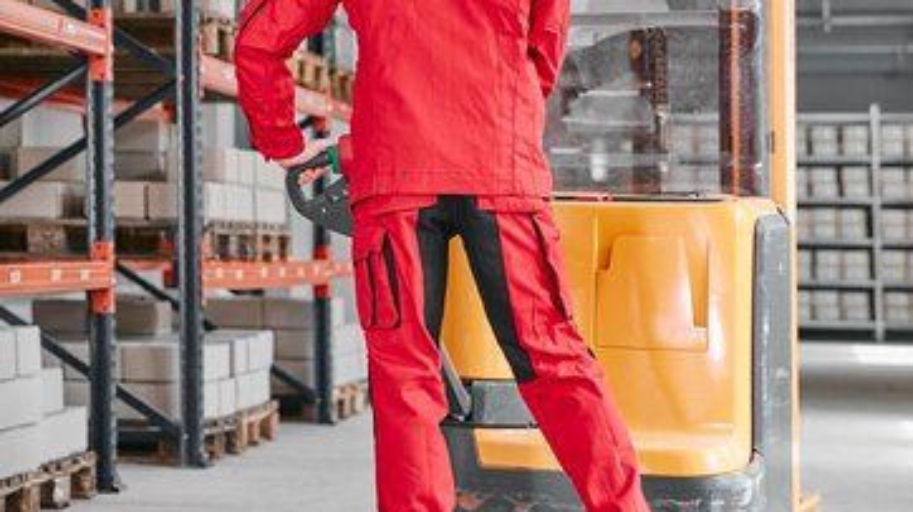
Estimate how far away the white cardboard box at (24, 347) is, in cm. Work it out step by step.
Edges: (25, 324), (30, 375)
Real span: about 21.4 cm
Span in the image = sqrt((30 - 25)^2 + (375 - 324)^2) = 51 px
Focal length: about 2130 px
Depth = focal length * real span / span in the image = 2130 * 21.4 / 51 = 893.8 cm
